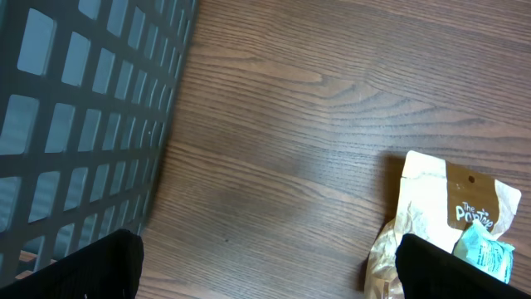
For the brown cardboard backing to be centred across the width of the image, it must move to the left.
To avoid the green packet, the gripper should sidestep left.
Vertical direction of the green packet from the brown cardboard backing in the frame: down
